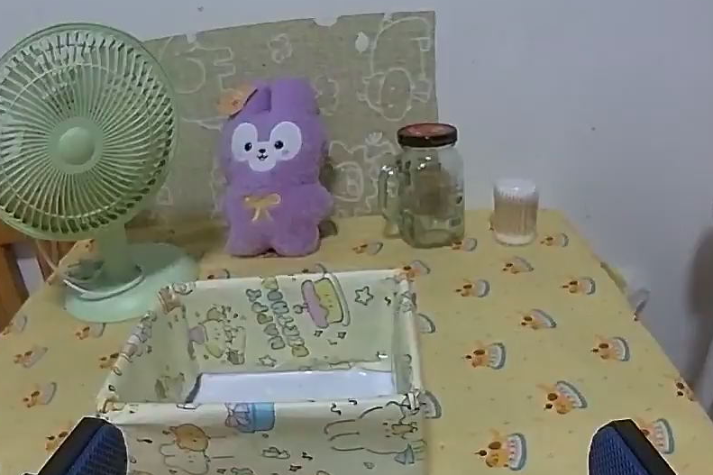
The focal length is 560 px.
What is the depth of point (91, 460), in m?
0.092
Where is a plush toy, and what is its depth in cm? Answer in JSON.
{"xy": [274, 141], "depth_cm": 65.9}
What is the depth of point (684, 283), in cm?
83.4
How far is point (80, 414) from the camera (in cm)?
43.9
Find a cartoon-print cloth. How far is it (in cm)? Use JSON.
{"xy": [534, 353], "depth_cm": 47.0}
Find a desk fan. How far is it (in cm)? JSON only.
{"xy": [74, 117], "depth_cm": 44.8}
